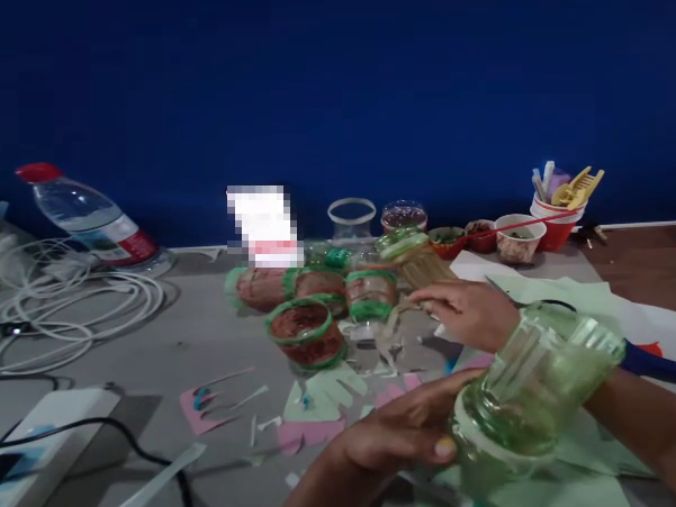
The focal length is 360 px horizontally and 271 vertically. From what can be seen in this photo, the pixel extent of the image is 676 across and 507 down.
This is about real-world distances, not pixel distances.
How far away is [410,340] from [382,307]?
0.204 feet

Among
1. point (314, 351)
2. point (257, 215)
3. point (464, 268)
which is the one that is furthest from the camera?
point (257, 215)

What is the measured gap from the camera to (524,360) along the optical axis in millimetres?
190

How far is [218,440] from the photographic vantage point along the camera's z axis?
1.331ft

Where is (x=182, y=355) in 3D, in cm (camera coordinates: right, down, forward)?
(-16.8, 15.5, 50.6)

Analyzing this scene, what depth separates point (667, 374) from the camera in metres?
0.309

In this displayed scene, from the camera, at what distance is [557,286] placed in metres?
0.433

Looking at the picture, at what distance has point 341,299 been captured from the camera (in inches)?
18.72

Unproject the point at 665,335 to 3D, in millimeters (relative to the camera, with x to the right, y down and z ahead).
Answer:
(371, 132, 341)

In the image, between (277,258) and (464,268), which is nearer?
(464,268)

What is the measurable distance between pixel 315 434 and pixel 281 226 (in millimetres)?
327

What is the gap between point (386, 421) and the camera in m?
0.271

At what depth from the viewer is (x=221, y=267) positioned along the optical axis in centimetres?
64.4

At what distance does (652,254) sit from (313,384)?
1.699ft

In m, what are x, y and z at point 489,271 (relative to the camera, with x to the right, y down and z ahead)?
(0.212, 0.037, 0.479)

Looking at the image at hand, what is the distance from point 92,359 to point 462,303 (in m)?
0.452

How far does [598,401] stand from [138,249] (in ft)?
2.022

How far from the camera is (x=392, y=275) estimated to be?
467 mm

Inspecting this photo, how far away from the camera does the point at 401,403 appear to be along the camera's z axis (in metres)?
0.275

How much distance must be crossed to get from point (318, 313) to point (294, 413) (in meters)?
0.126

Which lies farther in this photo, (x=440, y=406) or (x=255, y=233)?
(x=255, y=233)

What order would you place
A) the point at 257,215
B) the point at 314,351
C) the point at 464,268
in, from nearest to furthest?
the point at 314,351
the point at 464,268
the point at 257,215

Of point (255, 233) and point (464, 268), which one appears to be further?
point (255, 233)
